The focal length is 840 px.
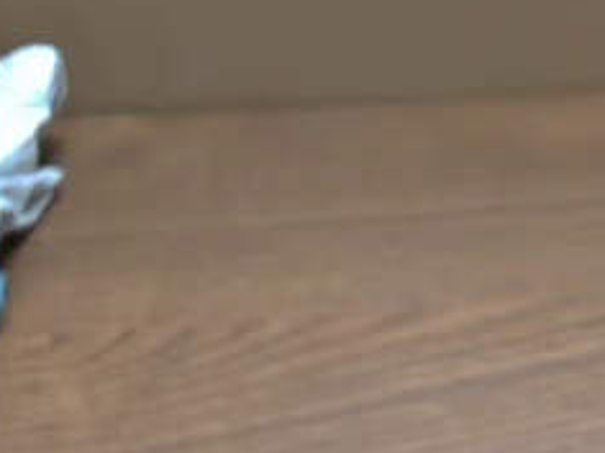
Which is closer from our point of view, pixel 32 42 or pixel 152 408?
pixel 152 408

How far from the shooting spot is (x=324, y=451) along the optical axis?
0.350 meters

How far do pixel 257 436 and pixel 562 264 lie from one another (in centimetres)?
20.1

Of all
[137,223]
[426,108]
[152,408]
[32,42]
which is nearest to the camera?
[152,408]

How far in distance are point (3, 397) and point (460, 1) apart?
407 mm

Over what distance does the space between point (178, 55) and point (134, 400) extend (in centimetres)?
30.0

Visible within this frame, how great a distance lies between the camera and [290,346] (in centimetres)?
40.4

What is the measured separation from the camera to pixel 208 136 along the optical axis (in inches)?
23.33

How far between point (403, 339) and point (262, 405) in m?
0.079

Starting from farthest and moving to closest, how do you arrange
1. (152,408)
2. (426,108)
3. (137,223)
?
(426,108), (137,223), (152,408)

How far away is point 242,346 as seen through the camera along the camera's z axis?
40.5 cm

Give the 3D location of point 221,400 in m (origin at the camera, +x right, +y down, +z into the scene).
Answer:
(-0.036, 0.075, 0.375)

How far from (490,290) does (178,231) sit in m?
0.180

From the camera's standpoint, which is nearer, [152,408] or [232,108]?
[152,408]

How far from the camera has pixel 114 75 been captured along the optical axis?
603 mm

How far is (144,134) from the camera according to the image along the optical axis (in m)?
0.597

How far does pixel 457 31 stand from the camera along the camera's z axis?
1.997 feet

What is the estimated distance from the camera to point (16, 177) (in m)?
0.460

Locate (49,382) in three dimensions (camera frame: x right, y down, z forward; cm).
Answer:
(-11.4, 7.0, 38.5)

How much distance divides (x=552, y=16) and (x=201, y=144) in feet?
0.911

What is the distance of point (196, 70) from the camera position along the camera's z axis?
1.990 feet

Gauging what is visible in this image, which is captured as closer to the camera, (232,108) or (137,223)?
(137,223)

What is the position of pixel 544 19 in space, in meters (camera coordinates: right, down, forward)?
(0.181, -0.156, 0.611)
